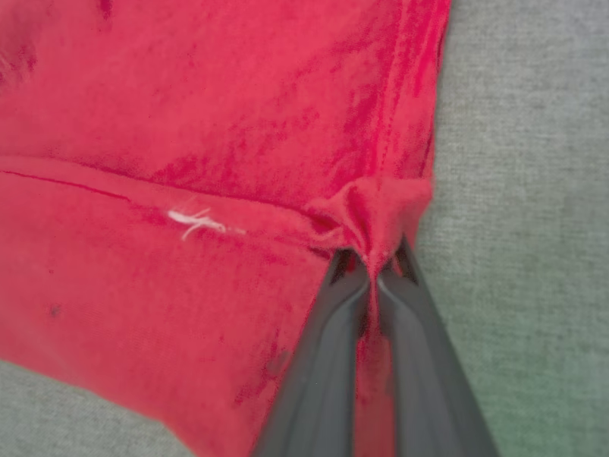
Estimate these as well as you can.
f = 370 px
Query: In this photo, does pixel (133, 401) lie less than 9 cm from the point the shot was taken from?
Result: No.
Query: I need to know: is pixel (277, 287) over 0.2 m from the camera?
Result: No.
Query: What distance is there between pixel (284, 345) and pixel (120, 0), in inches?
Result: 6 in or so.
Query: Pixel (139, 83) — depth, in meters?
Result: Its depth is about 0.15 m.
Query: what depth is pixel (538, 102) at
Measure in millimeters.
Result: It's 100 mm away.
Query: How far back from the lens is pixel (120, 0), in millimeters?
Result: Maybe 155 mm.
